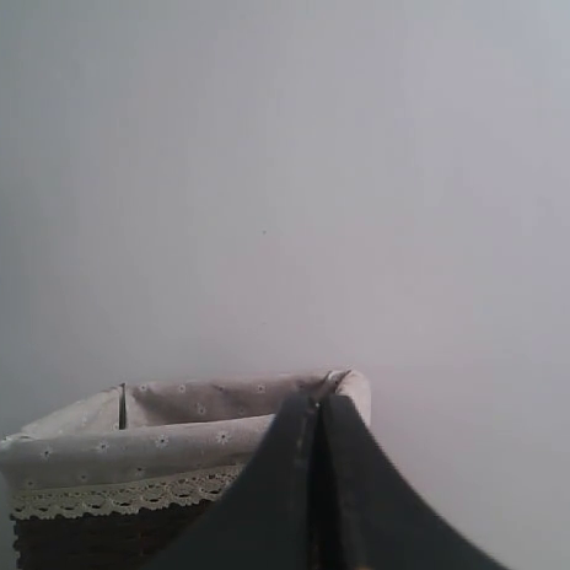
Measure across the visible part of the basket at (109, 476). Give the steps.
Actual size ≈ 32.7 cm
Edge pixels: (15, 531), (350, 371)
Apparent size = sqrt((350 - 15)^2 + (531 - 371)^2) = 371 px
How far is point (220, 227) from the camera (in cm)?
64.2
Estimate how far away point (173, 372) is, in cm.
65.9
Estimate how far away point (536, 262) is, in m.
0.636
